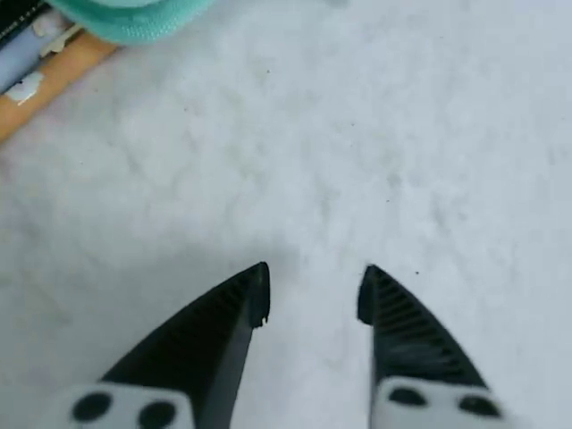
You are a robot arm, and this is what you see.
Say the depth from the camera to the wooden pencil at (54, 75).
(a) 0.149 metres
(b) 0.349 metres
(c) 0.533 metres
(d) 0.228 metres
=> a
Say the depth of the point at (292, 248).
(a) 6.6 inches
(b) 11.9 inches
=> a
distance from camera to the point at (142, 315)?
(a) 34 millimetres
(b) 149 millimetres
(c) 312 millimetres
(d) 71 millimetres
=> b
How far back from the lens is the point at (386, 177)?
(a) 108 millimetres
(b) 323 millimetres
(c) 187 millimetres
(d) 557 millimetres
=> c
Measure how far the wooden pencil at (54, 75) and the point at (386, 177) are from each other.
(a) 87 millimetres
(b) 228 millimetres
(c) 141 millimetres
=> c
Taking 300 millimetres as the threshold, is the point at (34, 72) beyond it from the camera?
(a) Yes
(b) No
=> b
